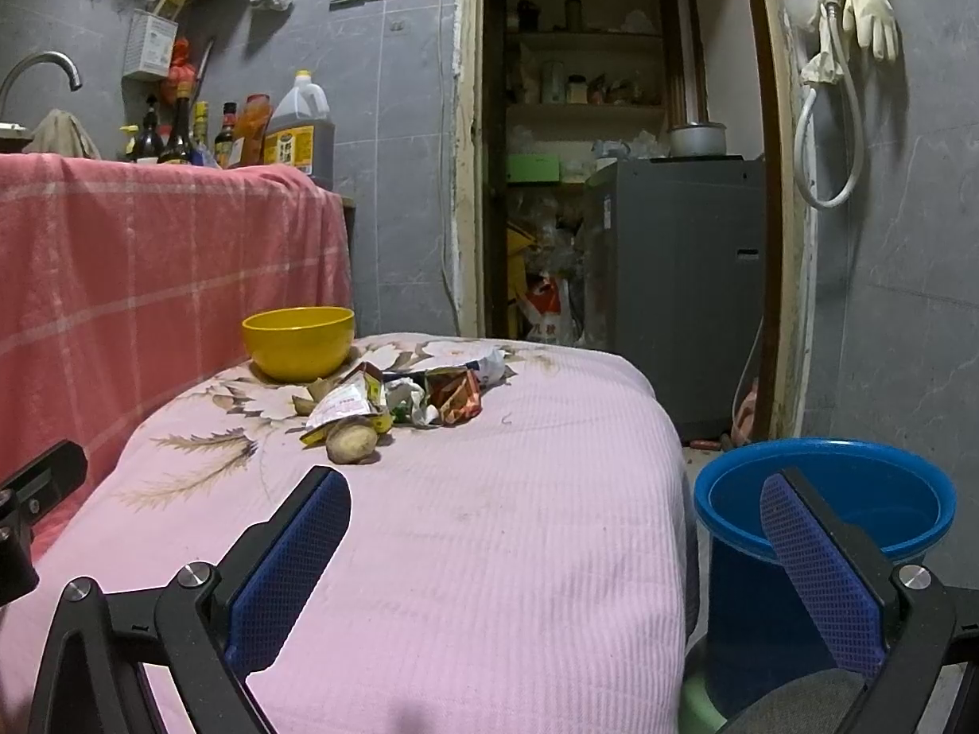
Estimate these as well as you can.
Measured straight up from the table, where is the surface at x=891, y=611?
10.4 cm
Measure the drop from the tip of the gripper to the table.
9.4 cm
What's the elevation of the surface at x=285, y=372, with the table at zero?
0.0 cm
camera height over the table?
16.1 cm
